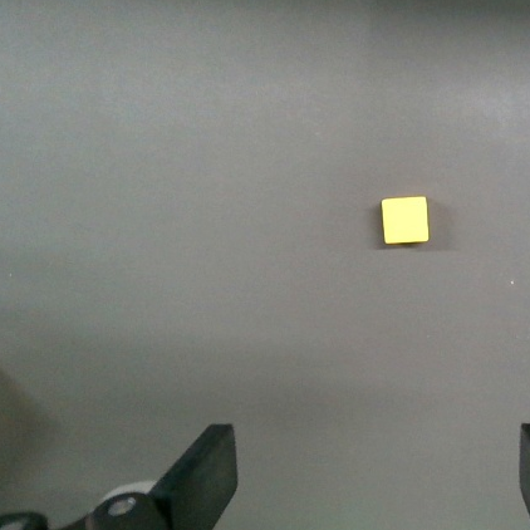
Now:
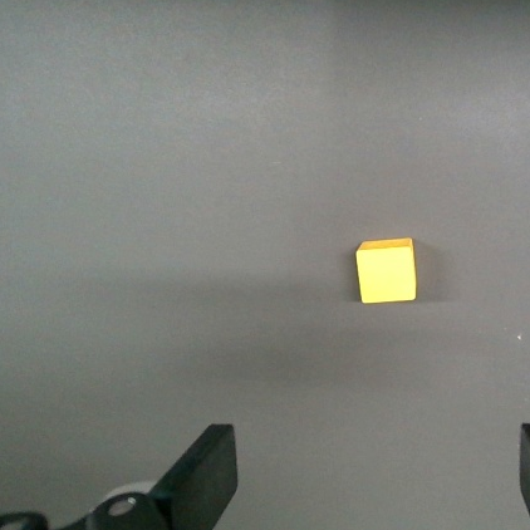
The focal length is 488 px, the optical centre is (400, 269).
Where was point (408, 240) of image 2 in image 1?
[423, 197]
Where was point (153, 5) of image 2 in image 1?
[227, 8]
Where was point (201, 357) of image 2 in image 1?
[246, 296]
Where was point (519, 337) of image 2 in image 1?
[512, 282]
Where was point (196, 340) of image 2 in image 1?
[242, 282]
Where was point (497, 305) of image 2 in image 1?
[494, 255]
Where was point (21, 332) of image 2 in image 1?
[96, 272]
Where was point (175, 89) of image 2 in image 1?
[239, 73]
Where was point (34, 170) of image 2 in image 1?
[120, 136]
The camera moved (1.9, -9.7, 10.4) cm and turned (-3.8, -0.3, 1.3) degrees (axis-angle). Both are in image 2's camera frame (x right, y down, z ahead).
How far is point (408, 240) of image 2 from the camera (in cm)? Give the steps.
In image 1: (423, 197)
Lens distortion: small
With the camera's turn undone = (423, 197) rotated by (3.8, 0.3, -1.3) degrees = (424, 163)
Parallax in y = 163 - 240 = -77 px
Pixels from centre = 163 - 269 = -106 px
Depth = (focal length · move down - pixels from centre · move ahead) / parallax = (488 · (-9.7) - (-106) · 10.4) / (-77) = (-4733.6 - (-1102.4)) / (-77) = -3631.2 / (-77) = 47.2 cm
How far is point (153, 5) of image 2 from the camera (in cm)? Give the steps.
In image 1: (227, 8)
Lens distortion: small
With the camera's turn undone = (227, 8) rotated by (3.8, 0.3, -1.3) degrees = (217, -30)
Parallax in x = 217 - 153 = 64 px
Pixels from centre = 217 - 400 = -183 px
Depth = (focal length · move right - pixels from centre · move ahead) / parallax = (488 · 1.9 - (-183) · 10.4) / 64 = (927.2 - (-1903.2)) / 64 = 2830.4 / 64 = 44.2 cm
